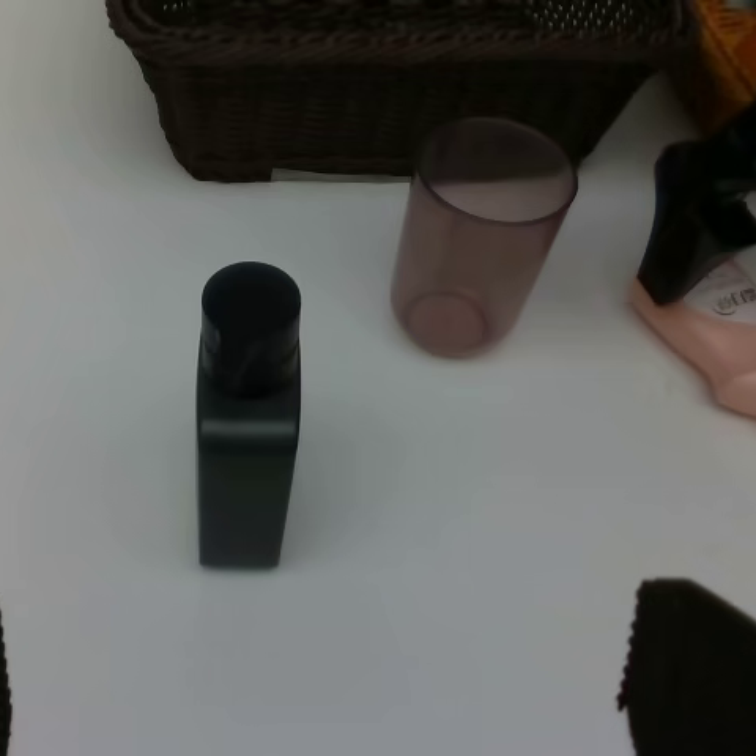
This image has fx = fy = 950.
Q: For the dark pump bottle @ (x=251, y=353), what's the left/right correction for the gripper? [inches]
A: 0.5 inches left
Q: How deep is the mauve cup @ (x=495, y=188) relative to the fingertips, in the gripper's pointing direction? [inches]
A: 12.3 inches
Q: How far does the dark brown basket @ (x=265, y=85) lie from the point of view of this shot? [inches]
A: 18.3 inches
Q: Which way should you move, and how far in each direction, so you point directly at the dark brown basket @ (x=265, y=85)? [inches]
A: 0.5 inches left, 1.0 inches up
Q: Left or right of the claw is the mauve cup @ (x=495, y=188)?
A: right
